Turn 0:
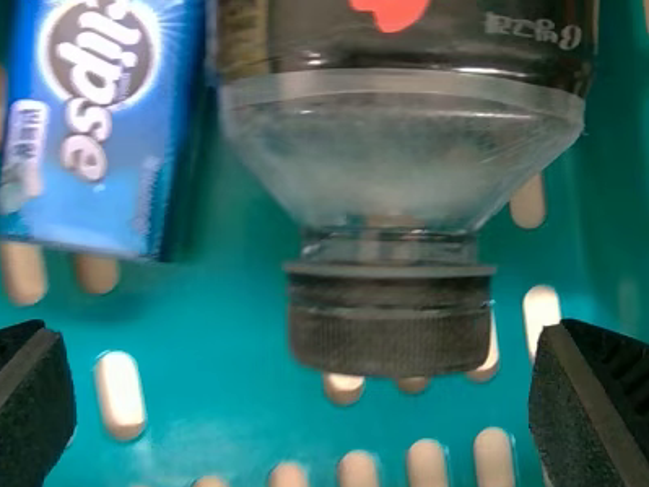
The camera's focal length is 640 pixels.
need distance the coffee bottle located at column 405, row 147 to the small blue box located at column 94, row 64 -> 73 mm
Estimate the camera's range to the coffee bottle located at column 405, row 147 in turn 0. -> 97 mm
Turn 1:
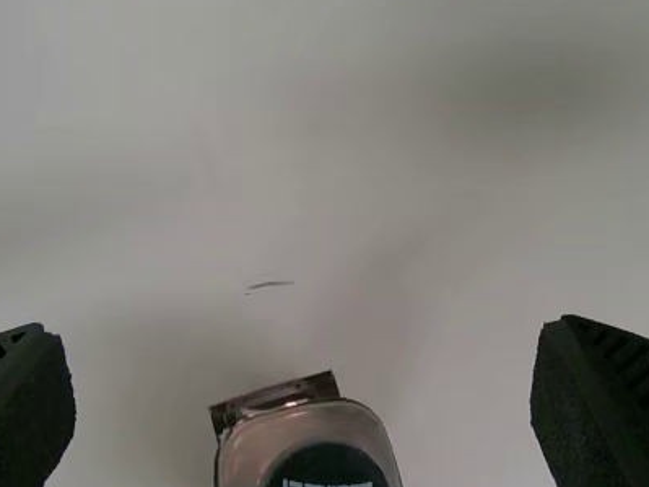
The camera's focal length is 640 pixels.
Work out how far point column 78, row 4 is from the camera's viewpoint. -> 393 mm
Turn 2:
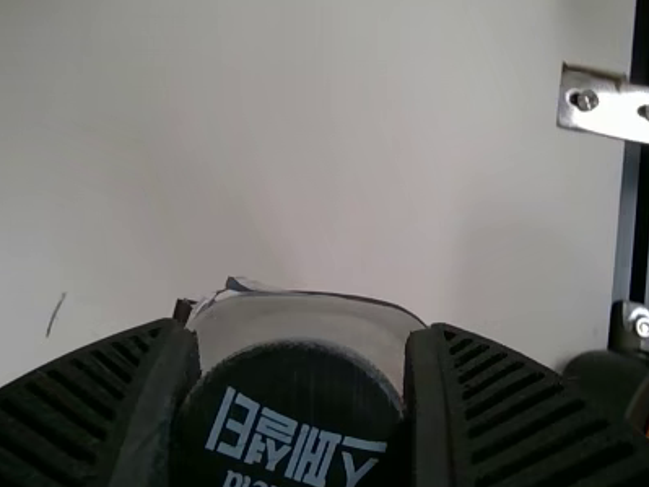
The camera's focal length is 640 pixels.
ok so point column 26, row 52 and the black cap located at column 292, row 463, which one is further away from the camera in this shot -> Point column 26, row 52
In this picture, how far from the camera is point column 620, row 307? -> 328 mm
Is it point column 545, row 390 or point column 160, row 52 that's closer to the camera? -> Point column 545, row 390
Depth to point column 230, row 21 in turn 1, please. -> 402 mm
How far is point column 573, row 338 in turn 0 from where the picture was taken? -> 107 mm
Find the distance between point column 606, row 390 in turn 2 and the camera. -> 280 mm
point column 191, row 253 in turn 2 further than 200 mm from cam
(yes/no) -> Yes
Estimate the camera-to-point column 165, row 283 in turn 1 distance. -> 353 mm
